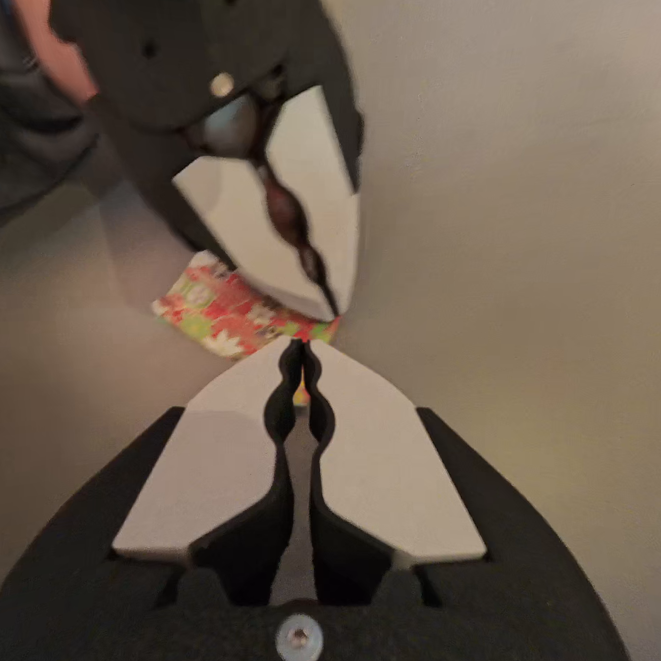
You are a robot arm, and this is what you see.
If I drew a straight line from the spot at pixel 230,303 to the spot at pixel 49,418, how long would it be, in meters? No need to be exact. about 0.11 m
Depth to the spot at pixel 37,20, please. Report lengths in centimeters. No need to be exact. about 16 cm
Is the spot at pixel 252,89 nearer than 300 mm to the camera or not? yes
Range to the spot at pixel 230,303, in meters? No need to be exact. about 0.21 m
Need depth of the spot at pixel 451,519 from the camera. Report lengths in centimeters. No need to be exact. about 7 cm
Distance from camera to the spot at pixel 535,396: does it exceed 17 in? no
